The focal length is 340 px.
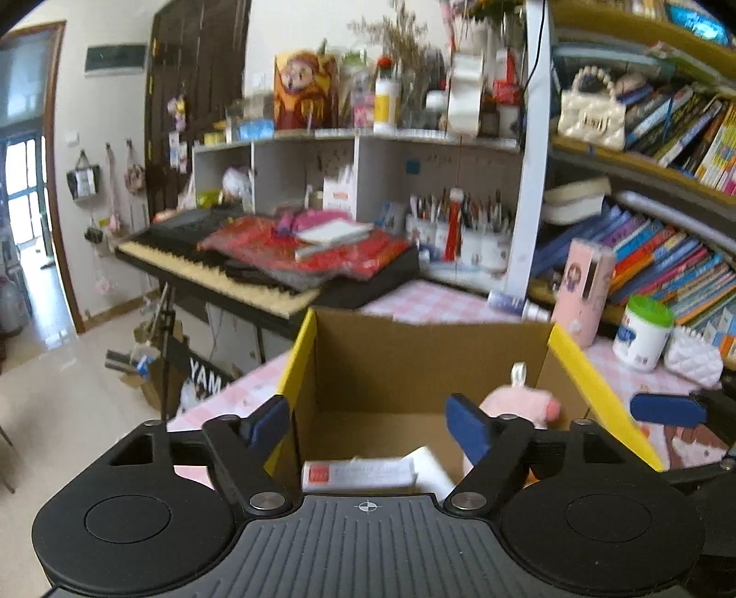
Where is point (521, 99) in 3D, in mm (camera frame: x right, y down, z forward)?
(274, -393, 485)

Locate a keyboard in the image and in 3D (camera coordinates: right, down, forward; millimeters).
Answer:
[222,279], at (-295, -76, 640)

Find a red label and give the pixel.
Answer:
(319, 474)

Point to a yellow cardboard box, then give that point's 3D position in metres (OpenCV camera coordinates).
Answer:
(593, 382), at (0.177, 0.051, 0.228)

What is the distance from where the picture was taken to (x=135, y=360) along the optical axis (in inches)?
46.74

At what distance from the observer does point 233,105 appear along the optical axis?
91.7 cm

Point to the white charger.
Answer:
(430, 466)

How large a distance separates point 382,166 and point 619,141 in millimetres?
592

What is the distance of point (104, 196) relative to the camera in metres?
1.657

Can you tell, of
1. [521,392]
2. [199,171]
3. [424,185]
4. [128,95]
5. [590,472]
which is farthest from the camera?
[128,95]

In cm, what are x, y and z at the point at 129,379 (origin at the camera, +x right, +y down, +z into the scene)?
(-101.8, 26.4, 117.5)

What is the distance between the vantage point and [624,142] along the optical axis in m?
0.405

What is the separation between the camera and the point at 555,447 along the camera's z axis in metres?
0.082

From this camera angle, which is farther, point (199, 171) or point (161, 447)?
point (199, 171)

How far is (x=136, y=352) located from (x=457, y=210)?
1343 mm

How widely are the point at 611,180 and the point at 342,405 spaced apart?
64.0cm

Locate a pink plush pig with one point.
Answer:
(520,405)

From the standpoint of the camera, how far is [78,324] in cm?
172.8

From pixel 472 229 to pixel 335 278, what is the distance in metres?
0.399

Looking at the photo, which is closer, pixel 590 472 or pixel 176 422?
pixel 590 472

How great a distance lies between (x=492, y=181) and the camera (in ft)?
2.684

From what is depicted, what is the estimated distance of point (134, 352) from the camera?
47.59 inches
